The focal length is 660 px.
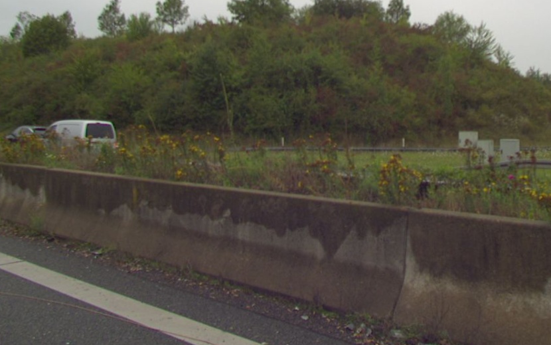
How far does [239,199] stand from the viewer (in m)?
5.97

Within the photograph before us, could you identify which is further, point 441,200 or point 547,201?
point 441,200

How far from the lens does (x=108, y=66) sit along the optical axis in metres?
74.1

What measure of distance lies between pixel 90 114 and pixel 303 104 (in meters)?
21.7

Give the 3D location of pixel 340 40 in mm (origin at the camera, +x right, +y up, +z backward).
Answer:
(7029, 13897, -70740)

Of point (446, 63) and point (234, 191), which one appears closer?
point (234, 191)

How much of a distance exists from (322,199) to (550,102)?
246 feet

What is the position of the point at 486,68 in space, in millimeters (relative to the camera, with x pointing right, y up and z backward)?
(23860, 11395, -72807)

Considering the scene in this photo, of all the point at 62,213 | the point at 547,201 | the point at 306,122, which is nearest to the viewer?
the point at 547,201

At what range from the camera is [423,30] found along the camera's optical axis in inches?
3044

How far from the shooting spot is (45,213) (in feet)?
28.7

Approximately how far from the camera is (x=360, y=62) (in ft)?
219

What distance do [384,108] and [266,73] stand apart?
10976 mm

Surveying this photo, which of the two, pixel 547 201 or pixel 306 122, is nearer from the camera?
pixel 547 201

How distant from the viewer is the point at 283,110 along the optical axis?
5707 cm

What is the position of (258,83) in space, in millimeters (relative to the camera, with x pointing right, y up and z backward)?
(-1509, 7676, -58513)

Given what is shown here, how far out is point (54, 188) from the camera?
880cm

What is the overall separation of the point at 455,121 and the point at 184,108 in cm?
2487

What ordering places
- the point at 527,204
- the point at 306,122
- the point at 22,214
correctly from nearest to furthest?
the point at 527,204
the point at 22,214
the point at 306,122

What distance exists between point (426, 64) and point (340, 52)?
1002 cm

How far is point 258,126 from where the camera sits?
5708 cm

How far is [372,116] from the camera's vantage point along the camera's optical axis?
57.5m

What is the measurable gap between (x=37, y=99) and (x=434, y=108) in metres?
41.5
